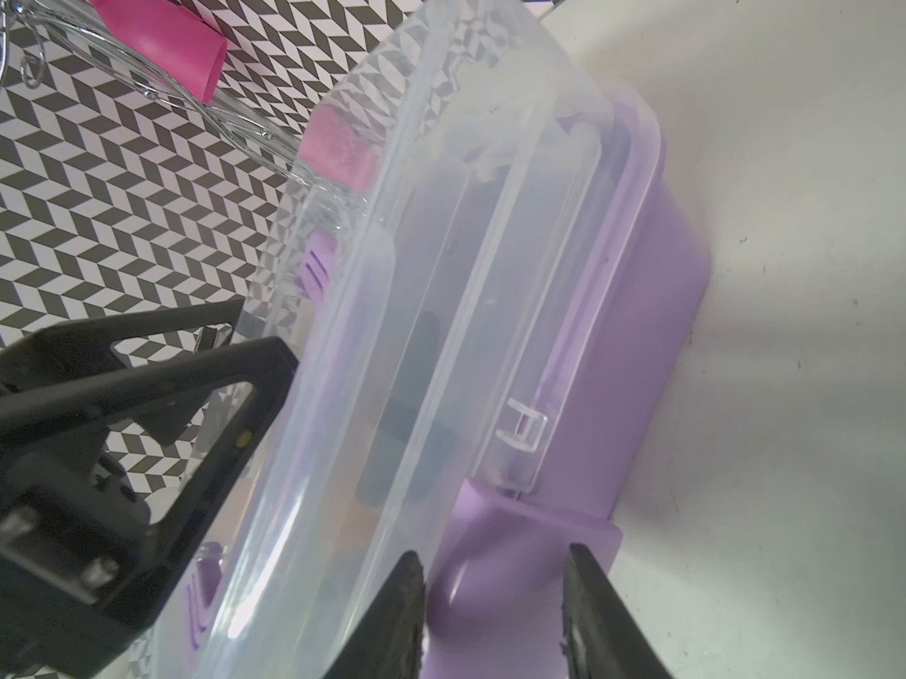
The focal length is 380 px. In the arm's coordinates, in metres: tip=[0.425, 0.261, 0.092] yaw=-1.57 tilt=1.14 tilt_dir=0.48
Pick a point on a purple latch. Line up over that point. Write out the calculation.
Purple latch: at (522, 547)
Where the gripper would land: (475, 566)
Offset right in the image ≈ 0.006 m
Offset up in the image ≈ 0.004 m
Image right, in the arm's axes = (cos(yaw), sin(yaw)) = (cos(-1.57), sin(-1.57)) = (0.001, -1.000)
Image up, in the arm's axes = (-sin(yaw), cos(yaw)) = (1.000, 0.001)
Move = offset right × image right + offset up × image up = 0.006 × (0.001, -1.000) + 0.004 × (1.000, 0.001) = (0.004, -0.006) m
Goal = tip + move = (0.425, 0.261) + (0.004, -0.006) = (0.429, 0.255) m
Length of the move = √(0.004² + (-0.006)²) = 0.007 m
Lined up to begin with (within 0.02 m)? 0.007 < 0.02, so yes
